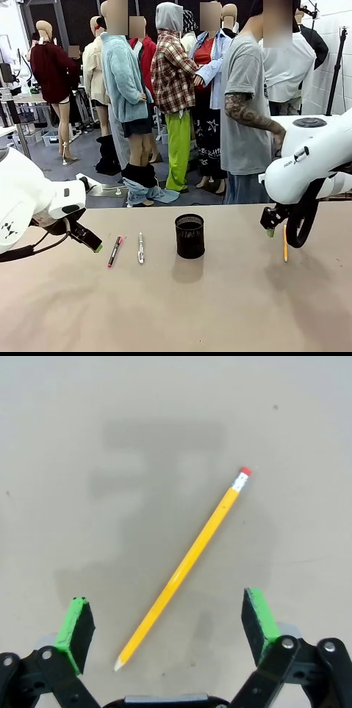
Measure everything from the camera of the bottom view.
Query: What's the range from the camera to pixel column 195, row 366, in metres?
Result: 0.156
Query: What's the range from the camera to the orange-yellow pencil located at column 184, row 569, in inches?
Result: 7.1
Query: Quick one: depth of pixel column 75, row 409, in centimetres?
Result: 15.3
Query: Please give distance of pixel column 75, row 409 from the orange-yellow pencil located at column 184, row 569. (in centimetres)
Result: 13.1
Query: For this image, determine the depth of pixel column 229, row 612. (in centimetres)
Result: 19.4
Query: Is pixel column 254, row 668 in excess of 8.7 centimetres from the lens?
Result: Yes
